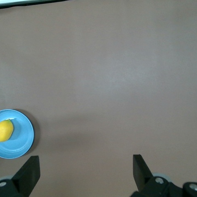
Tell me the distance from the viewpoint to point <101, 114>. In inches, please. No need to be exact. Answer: 25 in.
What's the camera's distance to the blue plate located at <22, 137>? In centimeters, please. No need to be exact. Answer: 63 cm.
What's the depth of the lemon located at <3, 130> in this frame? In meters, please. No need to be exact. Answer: 0.59 m.
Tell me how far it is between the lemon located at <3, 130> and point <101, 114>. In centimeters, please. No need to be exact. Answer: 38 cm.
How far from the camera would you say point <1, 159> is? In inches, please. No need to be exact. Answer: 25 in.
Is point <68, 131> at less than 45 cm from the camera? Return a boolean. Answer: False
